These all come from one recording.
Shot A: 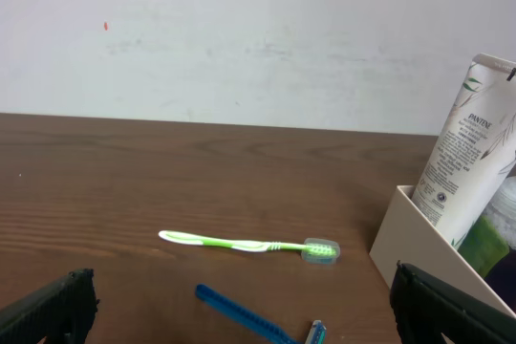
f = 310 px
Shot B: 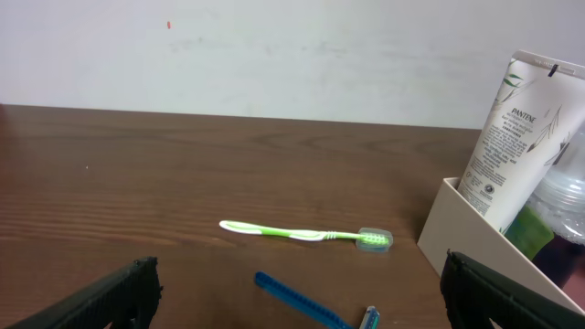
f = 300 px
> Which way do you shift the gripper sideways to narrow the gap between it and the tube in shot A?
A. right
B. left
A
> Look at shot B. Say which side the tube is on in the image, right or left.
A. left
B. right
B
